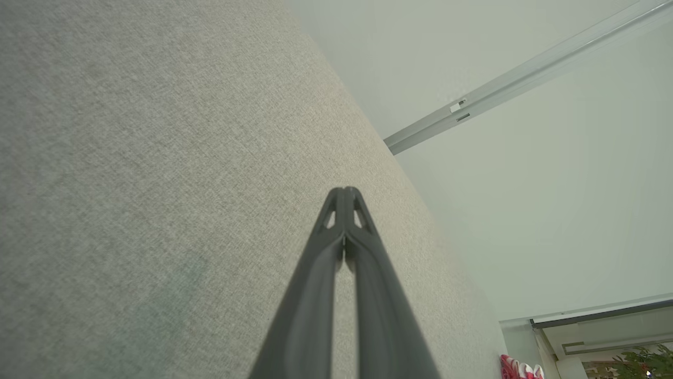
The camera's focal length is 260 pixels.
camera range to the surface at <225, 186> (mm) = 165
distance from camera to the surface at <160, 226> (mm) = 130
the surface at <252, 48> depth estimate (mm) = 244
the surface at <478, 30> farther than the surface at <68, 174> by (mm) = 470
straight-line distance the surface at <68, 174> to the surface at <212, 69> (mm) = 122
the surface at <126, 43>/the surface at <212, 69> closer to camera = surface at <126, 43>
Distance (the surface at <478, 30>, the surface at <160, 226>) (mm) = 713
